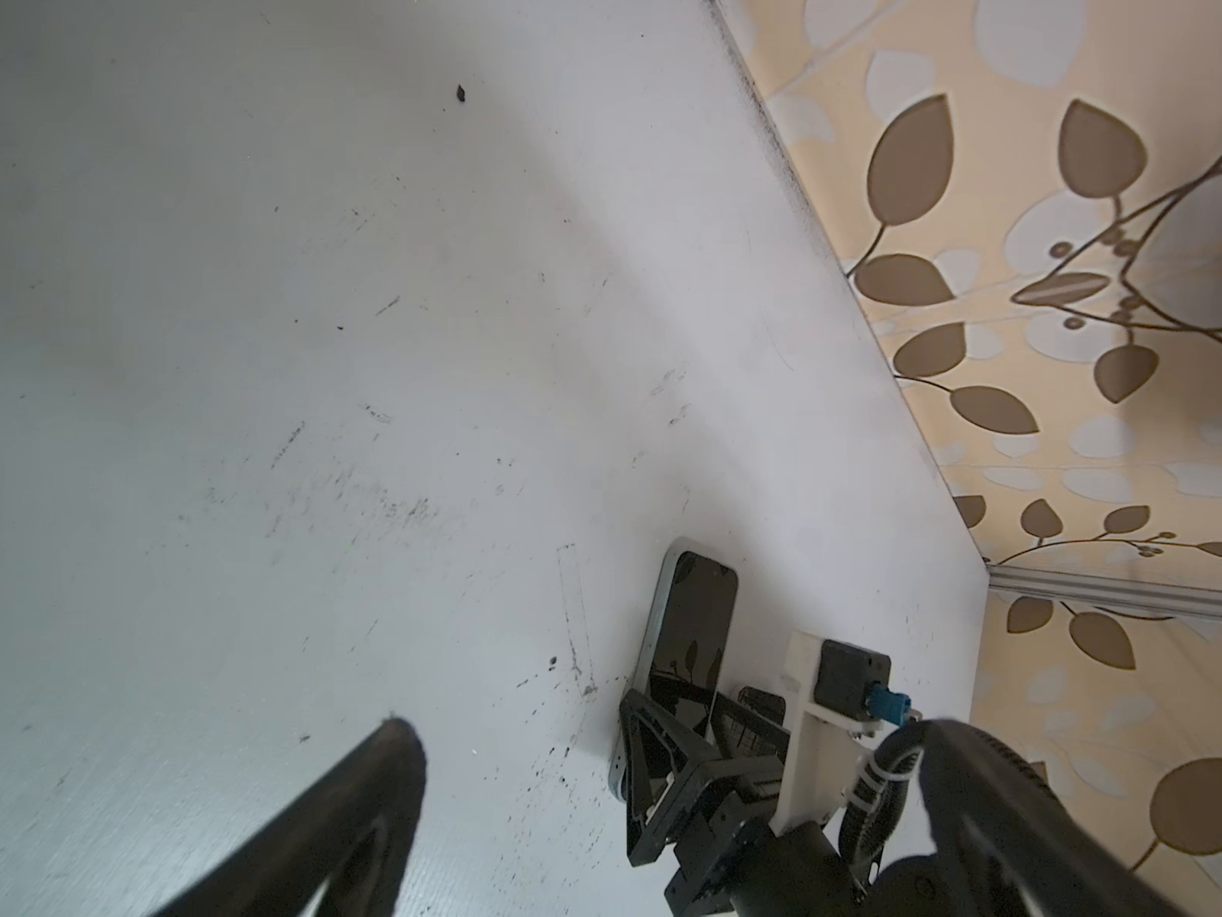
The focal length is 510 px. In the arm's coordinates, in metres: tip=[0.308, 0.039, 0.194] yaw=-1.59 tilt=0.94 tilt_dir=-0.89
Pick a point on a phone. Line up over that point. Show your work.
Phone: pixel (678, 666)
Spot straight below the gripper: (360, 614)
Error right in the picture ≈ 0.183 m
Error up in the picture ≈ -0.055 m
Picture right, in the arm's axes = (cos(yaw), sin(yaw)) = (cos(-1.59), sin(-1.59)) = (-0.019, -1.000)
Picture up, in the arm's axes = (-sin(yaw), cos(yaw)) = (1.000, -0.019)
Move = error right × picture right + error up × picture up = 0.183 × (-0.019, -1.000) + (-0.055) × (1.000, -0.019) = (-0.058, -0.182) m
Target = tip + move = (0.308, 0.039) + (-0.058, -0.182) = (0.250, -0.143) m
Length of the move = √((-0.058)² + (-0.182)²) = 0.191 m
Already lined up (within 0.02 m)? 0.191 ≥ 0.02, so no
